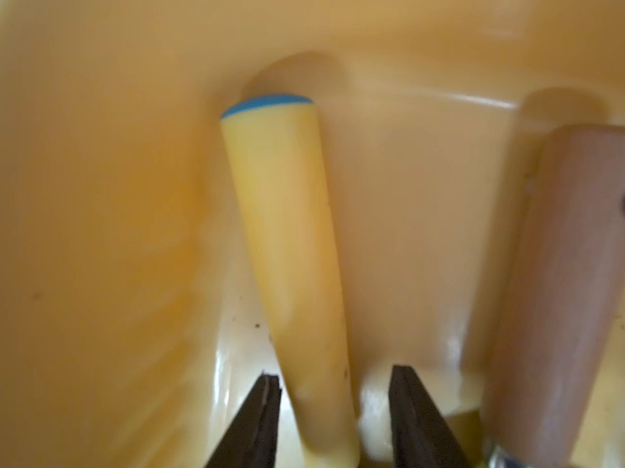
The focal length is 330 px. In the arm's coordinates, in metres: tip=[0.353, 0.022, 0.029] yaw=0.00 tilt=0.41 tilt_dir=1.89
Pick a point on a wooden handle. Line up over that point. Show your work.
Wooden handle: pixel (597, 173)
Where the gripper would land: (343, 392)
Gap right in the image ≈ 0.061 m
Gap up in the image ≈ 0.060 m
Image right, in the arm's axes = (cos(yaw), sin(yaw)) = (cos(0.00), sin(0.00)) = (1.000, 0.000)
Image up, in the arm's axes = (-sin(yaw), cos(yaw)) = (0.000, 1.000)
Move = gap right * image right + gap up * image up = 0.061 * (1.000, 0.000) + 0.060 * (0.000, 1.000) = (0.061, 0.060) m
Goal = tip + move = (0.353, 0.022) + (0.061, 0.060) = (0.414, 0.082) m
Length of the move = sqrt(0.061^2 + 0.060^2) = 0.086 m
Lined up before moving (within 0.02 m)? 0.086 >= 0.02, so no
